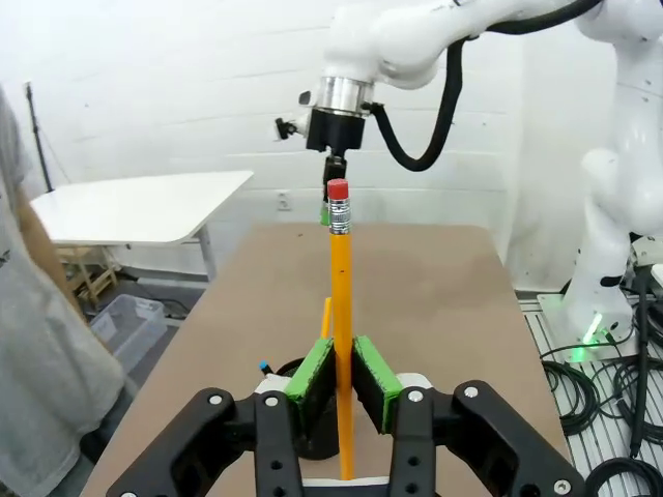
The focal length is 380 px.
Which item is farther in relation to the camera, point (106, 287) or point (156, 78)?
point (106, 287)

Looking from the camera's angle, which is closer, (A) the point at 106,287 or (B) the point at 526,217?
(B) the point at 526,217

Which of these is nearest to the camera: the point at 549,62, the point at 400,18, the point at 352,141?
the point at 400,18

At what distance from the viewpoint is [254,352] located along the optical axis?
1.839 ft

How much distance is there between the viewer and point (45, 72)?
1.704 metres

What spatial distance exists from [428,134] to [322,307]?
1.256 metres

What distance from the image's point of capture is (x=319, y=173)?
1.837 m

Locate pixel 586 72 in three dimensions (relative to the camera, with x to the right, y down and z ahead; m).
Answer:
(1.184, -0.834, 1.300)

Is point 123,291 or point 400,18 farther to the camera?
point 123,291

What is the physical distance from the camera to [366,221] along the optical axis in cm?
188.0

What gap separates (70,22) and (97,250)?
1595 millimetres

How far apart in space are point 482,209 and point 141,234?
1.504 m

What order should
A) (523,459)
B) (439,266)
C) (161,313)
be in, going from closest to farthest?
(523,459) < (439,266) < (161,313)

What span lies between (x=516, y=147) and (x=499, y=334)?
133.0 centimetres

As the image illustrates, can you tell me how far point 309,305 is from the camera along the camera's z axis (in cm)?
65.5

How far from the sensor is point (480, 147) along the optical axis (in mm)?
1607

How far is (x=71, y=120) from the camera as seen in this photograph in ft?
6.067

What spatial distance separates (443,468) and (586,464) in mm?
323

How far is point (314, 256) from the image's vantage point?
2.648 feet

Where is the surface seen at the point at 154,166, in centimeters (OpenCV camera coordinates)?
(-100.4, -49.7, 194.1)

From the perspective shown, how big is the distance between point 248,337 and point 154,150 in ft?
5.614

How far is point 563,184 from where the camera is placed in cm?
156.9

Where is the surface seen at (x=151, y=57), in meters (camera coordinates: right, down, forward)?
(-0.942, -1.030, 1.627)
